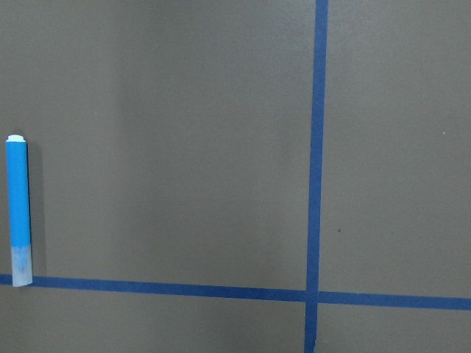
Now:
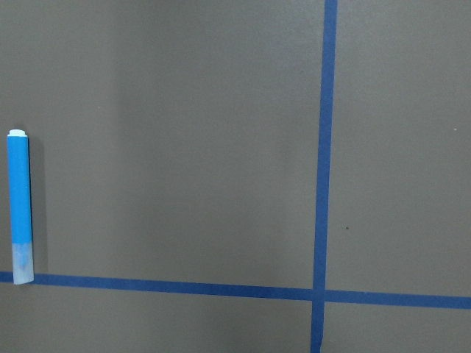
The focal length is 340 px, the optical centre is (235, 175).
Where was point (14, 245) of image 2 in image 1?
[13, 248]
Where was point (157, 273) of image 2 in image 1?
[153, 275]
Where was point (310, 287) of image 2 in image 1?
[304, 288]
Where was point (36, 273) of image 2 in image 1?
[35, 276]
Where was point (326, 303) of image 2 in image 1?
[319, 304]
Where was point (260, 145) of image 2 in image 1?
[253, 149]
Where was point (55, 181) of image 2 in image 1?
[53, 185]
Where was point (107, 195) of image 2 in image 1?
[105, 199]
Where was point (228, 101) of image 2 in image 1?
[222, 106]
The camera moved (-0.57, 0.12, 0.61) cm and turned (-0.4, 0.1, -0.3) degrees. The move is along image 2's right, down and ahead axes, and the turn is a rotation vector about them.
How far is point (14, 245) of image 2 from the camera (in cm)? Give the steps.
Match in image 1: (13, 248)
Lens distortion: small
Corrected for the turn = (13, 248) rotated by (0.4, -0.1, 0.3) degrees = (12, 244)
Parallax in x = 12 - 14 = -2 px, too small to triangulate
Depth by eye ≈ 29.6 cm
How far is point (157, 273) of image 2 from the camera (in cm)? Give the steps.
Match in image 1: (153, 275)
Lens distortion: small
Corrected for the turn = (153, 275) rotated by (0.4, -0.1, 0.3) degrees = (152, 272)
Parallax in x = 152 - 157 = -5 px, too small to triangulate
Depth by eye ≈ 29.5 cm
